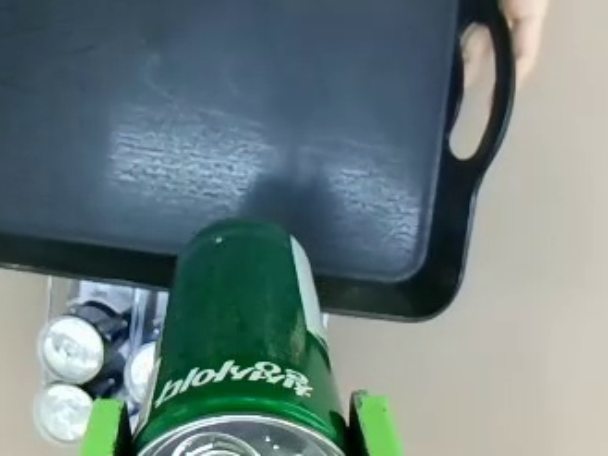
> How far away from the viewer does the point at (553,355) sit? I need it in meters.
0.610
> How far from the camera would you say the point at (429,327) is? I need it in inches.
23.8
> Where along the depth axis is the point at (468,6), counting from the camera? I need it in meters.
0.401
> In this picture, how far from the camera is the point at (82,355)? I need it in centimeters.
47.6
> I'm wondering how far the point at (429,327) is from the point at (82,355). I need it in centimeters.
30.8
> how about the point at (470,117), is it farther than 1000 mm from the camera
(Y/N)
N
